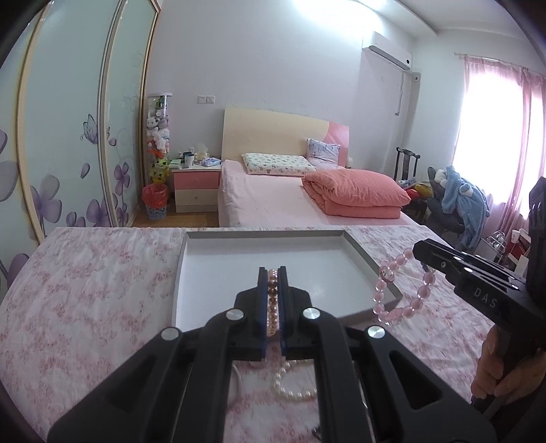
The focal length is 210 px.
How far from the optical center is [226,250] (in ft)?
1.223

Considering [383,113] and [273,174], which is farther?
[383,113]

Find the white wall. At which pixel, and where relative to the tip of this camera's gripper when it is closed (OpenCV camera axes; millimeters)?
(273, 67), offset (13, -1677, 1655)

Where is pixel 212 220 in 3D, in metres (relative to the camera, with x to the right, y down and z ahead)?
(-0.554, -0.014, 1.891)

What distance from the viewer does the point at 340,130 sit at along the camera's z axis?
2.252 metres

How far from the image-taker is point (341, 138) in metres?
2.288

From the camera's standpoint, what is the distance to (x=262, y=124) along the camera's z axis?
79.34 inches

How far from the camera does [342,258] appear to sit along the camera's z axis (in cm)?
40.2

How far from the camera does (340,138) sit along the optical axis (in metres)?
2.288

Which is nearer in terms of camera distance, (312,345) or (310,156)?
(312,345)

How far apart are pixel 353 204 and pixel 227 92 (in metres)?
1.655

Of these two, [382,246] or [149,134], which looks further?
[149,134]

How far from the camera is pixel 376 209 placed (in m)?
1.318

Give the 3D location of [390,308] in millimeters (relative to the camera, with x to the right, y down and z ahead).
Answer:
(183, 134, 269)

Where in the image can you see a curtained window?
[495,136]

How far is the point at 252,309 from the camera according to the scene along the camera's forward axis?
0.085 m

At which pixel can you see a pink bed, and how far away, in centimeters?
(273, 194), 148.7 centimeters

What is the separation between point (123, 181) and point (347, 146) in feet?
8.037

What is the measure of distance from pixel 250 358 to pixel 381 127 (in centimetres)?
315.5

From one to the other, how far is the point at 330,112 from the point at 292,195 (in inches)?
55.58
